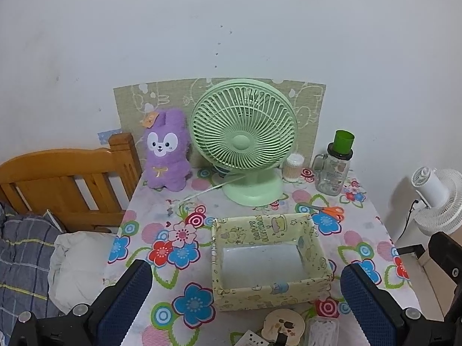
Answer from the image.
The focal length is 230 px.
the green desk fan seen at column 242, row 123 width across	21.3 centimeters
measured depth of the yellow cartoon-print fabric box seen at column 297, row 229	46.9 centimeters
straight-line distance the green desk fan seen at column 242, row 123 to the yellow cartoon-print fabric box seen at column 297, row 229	24.1 centimeters
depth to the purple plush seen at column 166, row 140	56.6 centimeters
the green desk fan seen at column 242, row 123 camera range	39.7 centimeters
